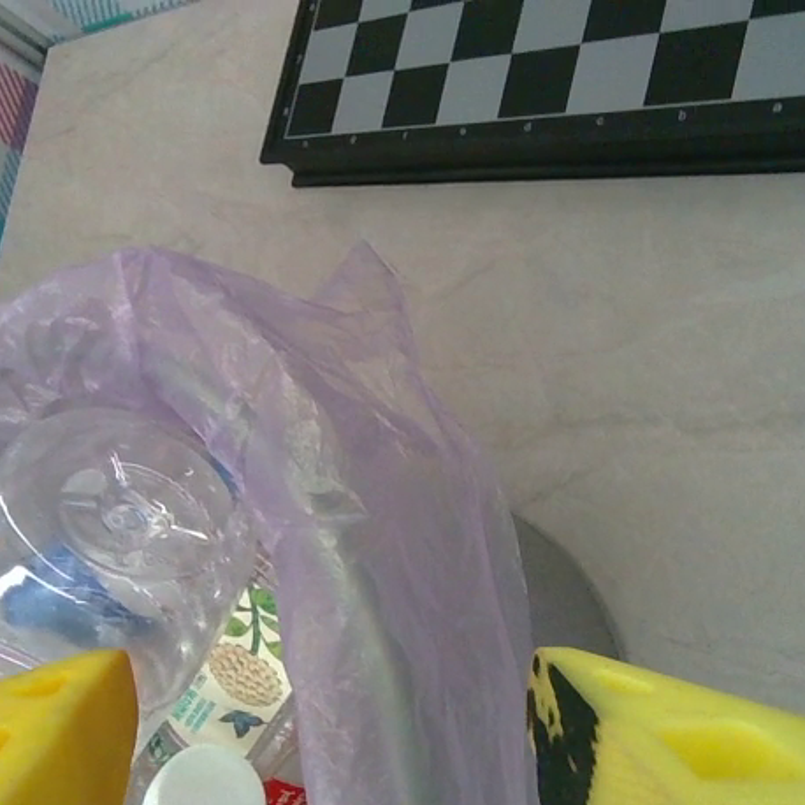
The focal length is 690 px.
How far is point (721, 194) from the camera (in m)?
0.360
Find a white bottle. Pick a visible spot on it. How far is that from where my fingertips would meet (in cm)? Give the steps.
Where the fingertips would meet: pixel (329, 684), depth ~ 9.3 cm
White bottle: pixel (204, 798), depth ~ 18.1 cm
Ahead = object depth - fingertip depth = 18.1 - 9.3 = 8.8 cm
Right of the fingertips ~ -3.2 cm
Down from the fingertips ~ 6.4 cm
Distance = sqrt(ahead**2 + right**2 + down**2) = sqrt(8.8**2 + (-3.2)**2 + 6.4**2) = 11.3 cm
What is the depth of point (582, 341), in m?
0.388
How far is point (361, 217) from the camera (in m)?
0.490
